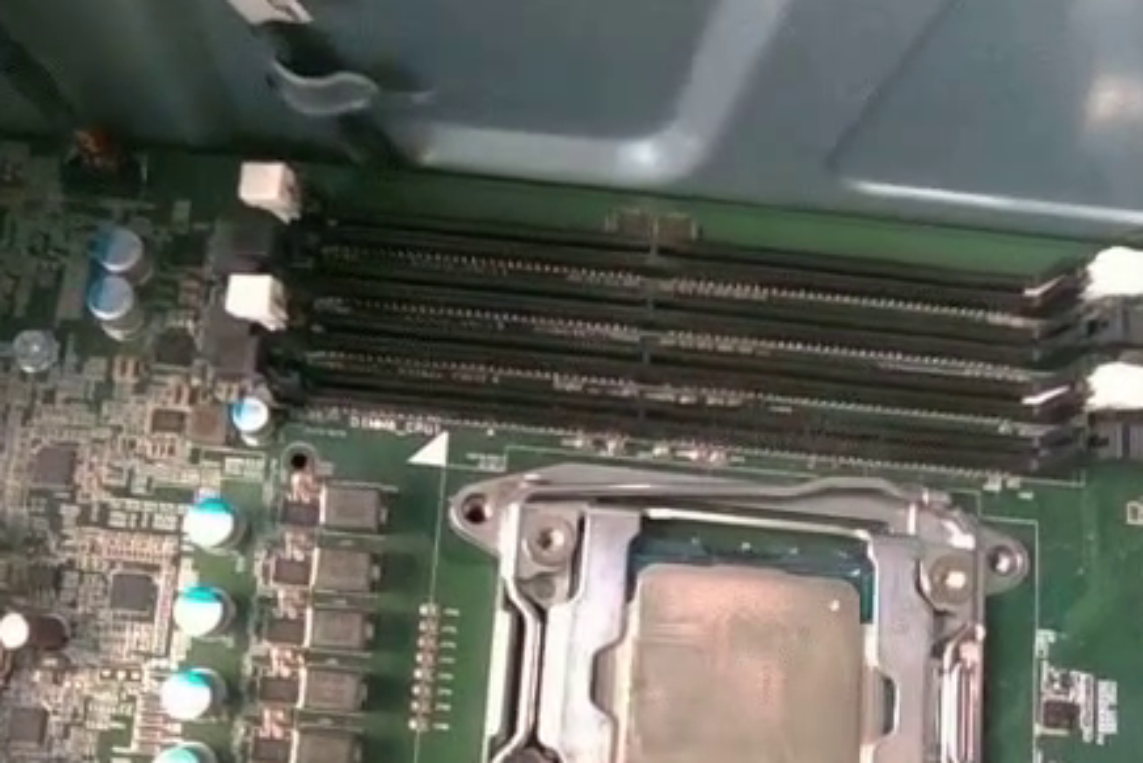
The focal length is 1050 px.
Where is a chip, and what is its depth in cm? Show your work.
Position in the image: (743, 688)
Opposite edges: (619, 700), (861, 700)
Apparent size = 861 - 619 = 242 px
Physical size ≈ 4.0 cm
Distance = focal length * physical size / apparent size = 1050 * 4.0 / 242 = 17.4 cm
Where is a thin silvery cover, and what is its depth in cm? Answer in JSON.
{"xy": [947, 711], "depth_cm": 17.5}
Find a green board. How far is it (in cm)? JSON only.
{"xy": [93, 502], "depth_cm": 18.2}
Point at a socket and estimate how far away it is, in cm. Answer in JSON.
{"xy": [549, 759], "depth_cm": 17.4}
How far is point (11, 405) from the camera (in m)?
0.18
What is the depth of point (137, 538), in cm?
18.1
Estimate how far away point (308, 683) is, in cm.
17.2
